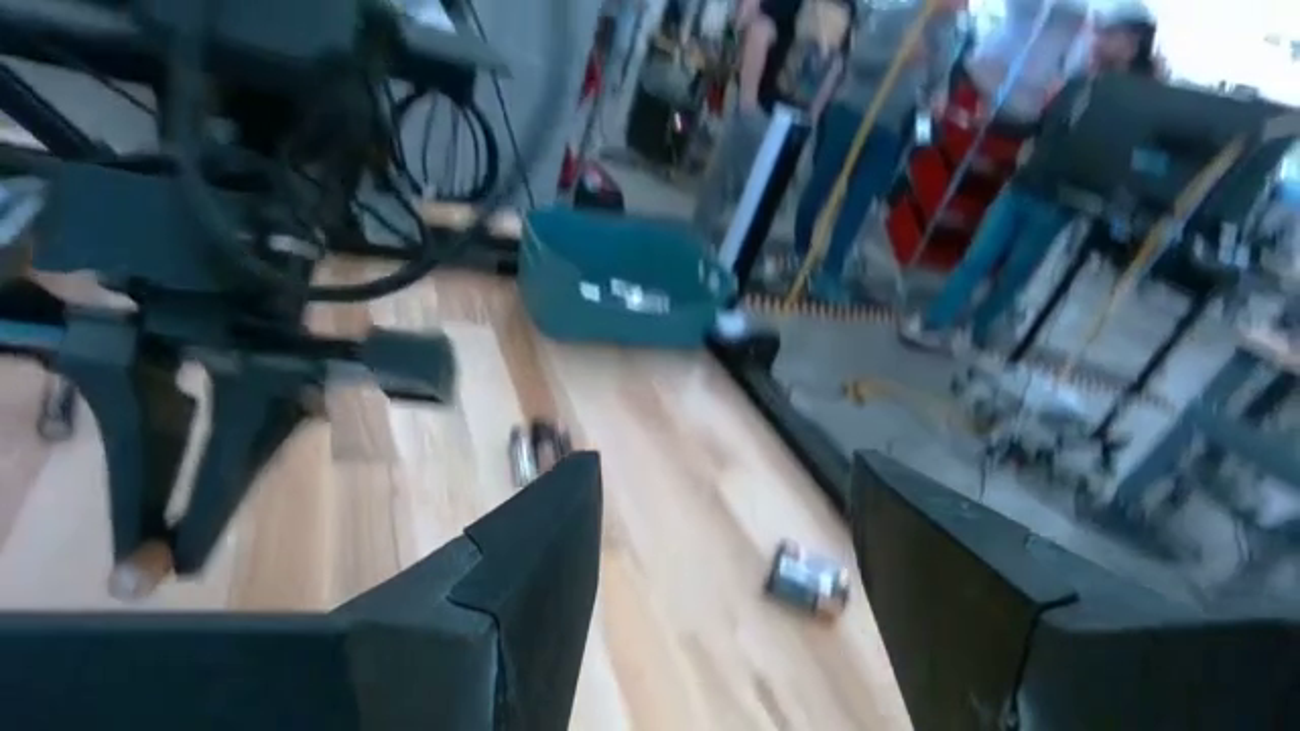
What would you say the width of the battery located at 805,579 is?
5.2 centimeters
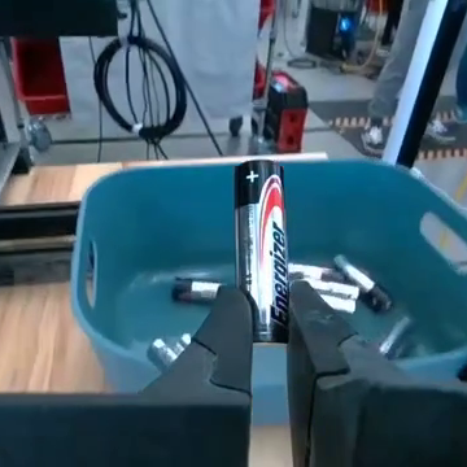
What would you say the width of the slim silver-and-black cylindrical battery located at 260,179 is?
1.3 centimeters
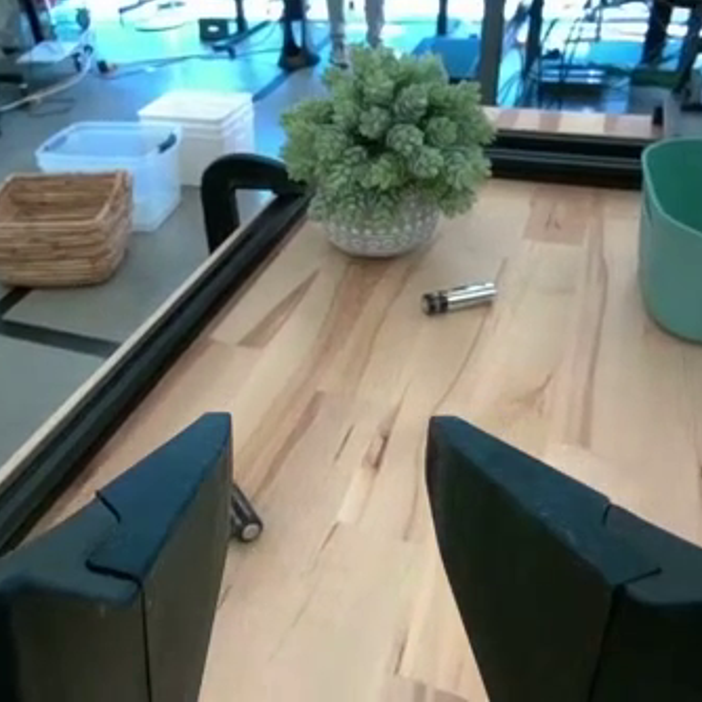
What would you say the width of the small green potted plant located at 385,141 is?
13.3 centimeters
